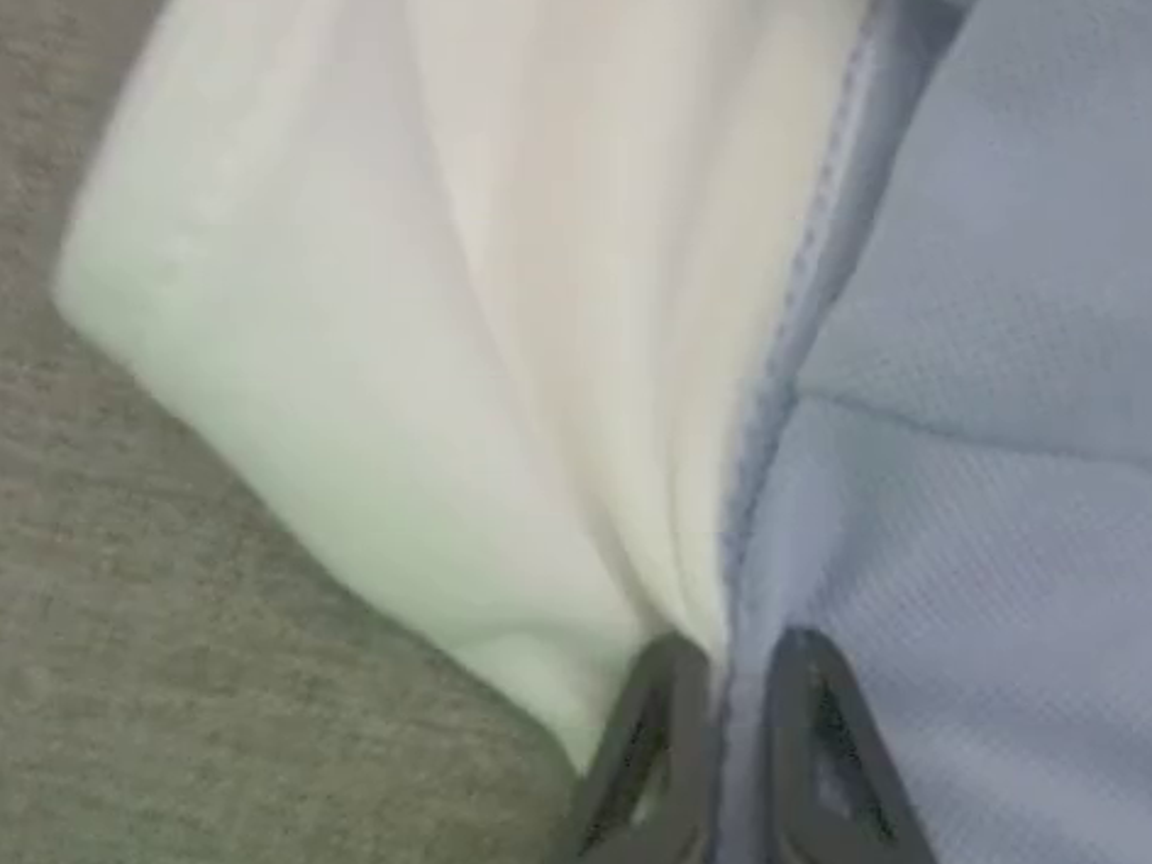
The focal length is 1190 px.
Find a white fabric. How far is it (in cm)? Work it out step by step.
Location: (457, 169)
Endpoints: (112, 120), (790, 277)
Span in pixels = √((790 - 112)² + (277 - 120)²) = 696 px
Actual span ≈ 6.0 cm
Distance = focal length × actual span / span in pixels = 1190 × 6.0 / 696 = 10.3 cm
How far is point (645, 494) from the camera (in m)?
0.104
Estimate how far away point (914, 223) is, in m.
0.108
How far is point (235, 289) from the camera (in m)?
0.099
